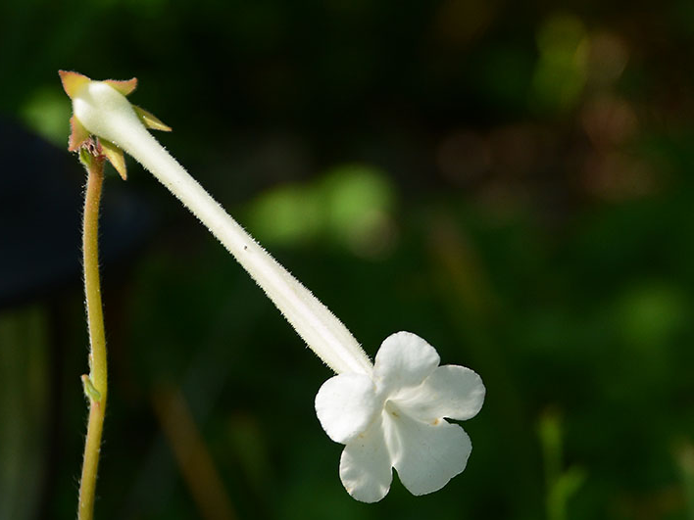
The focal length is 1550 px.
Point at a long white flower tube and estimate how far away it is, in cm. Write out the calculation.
Position in the image: (360, 389)
Edge pixels: (66, 71), (454, 474)
Size in the image = √((454 − 66)² + (474 − 71)²) = 559 px
Physical size ≈ 9.0 cm
Depth = focal length × physical size / size in the image = 1550 × 9.0 / 559 = 25.0 cm
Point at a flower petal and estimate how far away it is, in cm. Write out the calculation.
Position in the image: (367, 465)
Edge pixels: (363, 501), (381, 414)
Size in the image = √((381 − 363)² + (501 − 414)²) = 89 px
Physical size ≈ 1.4 cm
Depth = focal length × physical size / size in the image = 1550 × 1.4 / 89 = 24.4 cm
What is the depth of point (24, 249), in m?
0.354
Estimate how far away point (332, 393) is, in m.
0.234
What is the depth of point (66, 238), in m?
0.364
